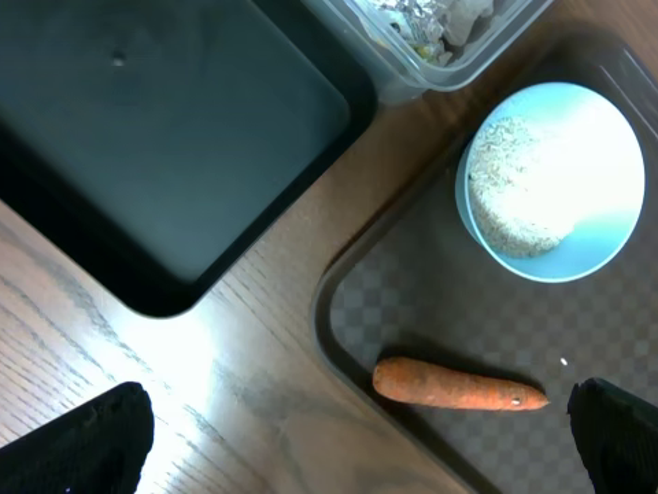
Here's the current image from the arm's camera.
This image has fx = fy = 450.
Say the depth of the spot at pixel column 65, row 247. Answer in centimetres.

roughly 25.9 centimetres

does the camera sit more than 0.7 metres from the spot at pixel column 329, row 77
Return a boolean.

false

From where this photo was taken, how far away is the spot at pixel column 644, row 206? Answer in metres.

roughly 0.315 metres

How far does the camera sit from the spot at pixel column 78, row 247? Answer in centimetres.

roughly 27.2 centimetres

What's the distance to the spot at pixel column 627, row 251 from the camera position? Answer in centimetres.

roughly 31.6 centimetres

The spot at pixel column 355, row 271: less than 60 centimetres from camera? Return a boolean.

true

